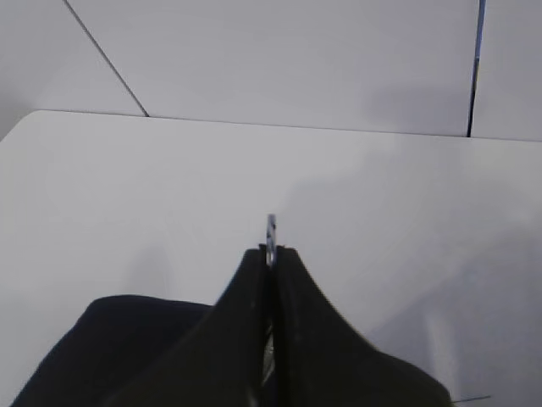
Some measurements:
The camera is separated from the point at (x=466, y=365) by 28.2 cm.
Of the point at (x=195, y=182) and the point at (x=314, y=30), the more remote from the camera is the point at (x=195, y=182).
Measured from the camera, the point at (x=174, y=44) is 45.0 cm away.
Seen from the camera, of the point at (x=105, y=262) and the point at (x=322, y=336) the further one is the point at (x=105, y=262).
The image puts the point at (x=389, y=225) at a depth of 37.1 cm.
The actual distance between the point at (x=466, y=365) and the point at (x=174, y=44) is close to 39.9 cm.
